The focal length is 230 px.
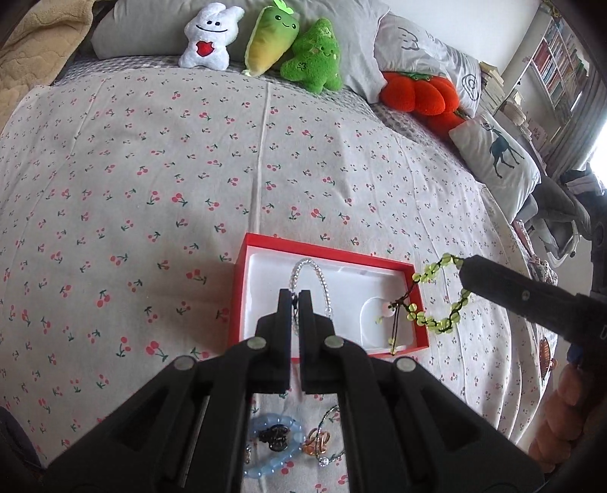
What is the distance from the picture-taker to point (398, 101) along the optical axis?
24.45 inches

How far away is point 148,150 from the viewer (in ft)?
0.792

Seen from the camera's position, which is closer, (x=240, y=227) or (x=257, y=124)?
(x=240, y=227)

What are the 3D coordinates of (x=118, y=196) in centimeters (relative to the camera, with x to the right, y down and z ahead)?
(-18.7, -4.6, 19.7)

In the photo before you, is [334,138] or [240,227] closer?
[240,227]

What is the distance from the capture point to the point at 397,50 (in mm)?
583

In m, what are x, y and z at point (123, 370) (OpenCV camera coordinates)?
(-0.132, 0.103, 0.124)

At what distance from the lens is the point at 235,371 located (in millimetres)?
62

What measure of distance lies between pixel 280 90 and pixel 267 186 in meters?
0.222

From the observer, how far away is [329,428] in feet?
0.522

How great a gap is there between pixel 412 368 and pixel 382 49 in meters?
0.951

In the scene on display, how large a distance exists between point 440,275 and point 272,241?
0.287 m

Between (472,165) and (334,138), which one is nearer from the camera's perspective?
(334,138)

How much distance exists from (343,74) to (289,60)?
0.192 m

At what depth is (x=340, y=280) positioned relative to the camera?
207mm

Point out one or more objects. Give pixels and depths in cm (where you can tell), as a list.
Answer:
- bookshelf [558,64]
- green tree plush [314,54]: 40.9 cm
- yellow-green carrot plush [271,36]
- cherry-print bedsheet [159,178]: 22.5 cm
- orange pumpkin plush [415,93]: 58.7 cm
- white bunny plush [208,36]

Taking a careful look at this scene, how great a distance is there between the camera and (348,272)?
8.41 inches

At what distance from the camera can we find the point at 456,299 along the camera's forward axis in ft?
0.986
